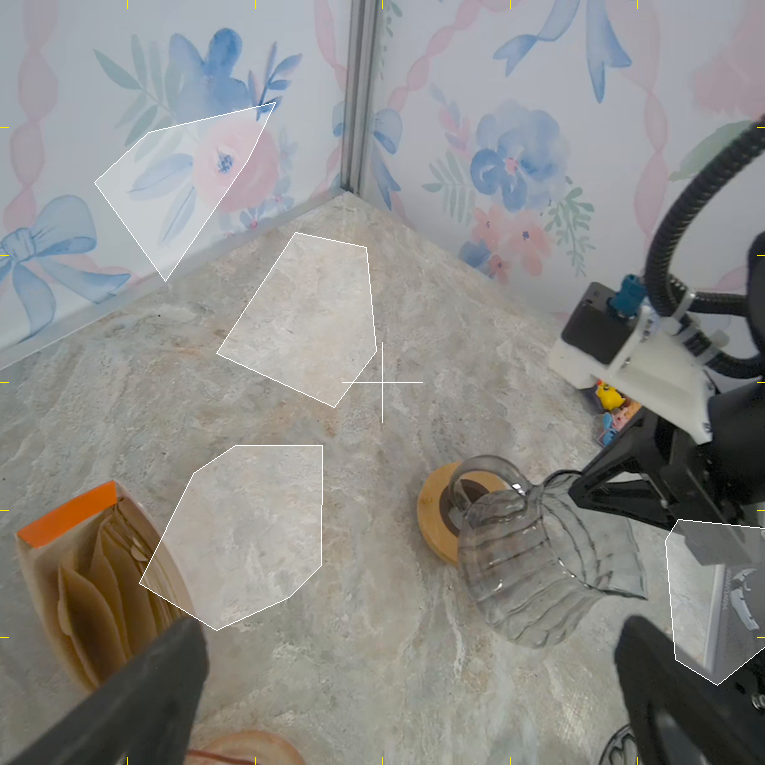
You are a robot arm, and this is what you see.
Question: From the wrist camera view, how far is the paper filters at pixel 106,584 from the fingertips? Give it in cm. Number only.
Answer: 25.7

